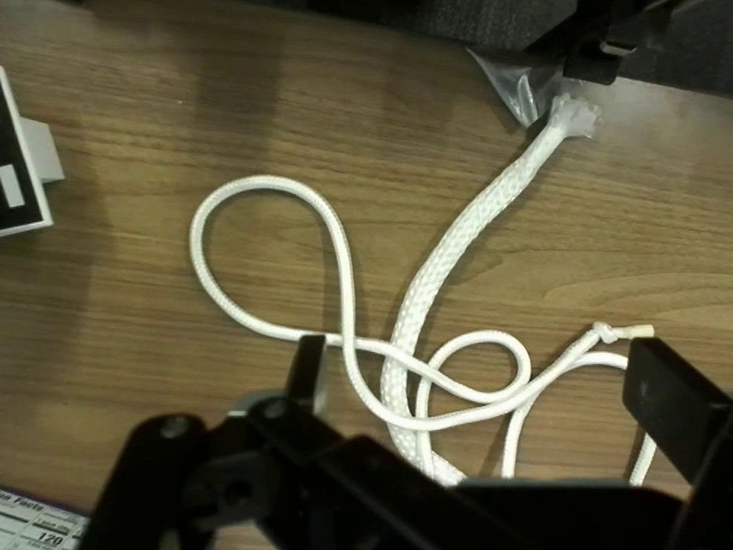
Prompt: Let me know the depth of point [463, 112]. I need it in centimeters. Roughly is fine. Tell me briefly.
Response: About 28 centimetres from the camera.

Prompt: Guess how far point [555, 145] is from the lens. I need it in centimeters. Roughly is fine. Tell me briefly.
Response: 27 centimetres from the camera.

Prompt: depth of point [395, 186]
I need it in centimeters. Roughly is fine. Tell me briefly.
Response: Estimated at 28 centimetres.

Prompt: i need the depth for point [588, 464]
I need it in centimeters. Roughly is fine. Tell me briefly.
Response: Estimated at 32 centimetres.

Prompt: I'd like the distance from the camera to point [195, 263]. I need it in centimeters. Roughly is fine. Tell me briefly.
Response: About 28 centimetres from the camera.

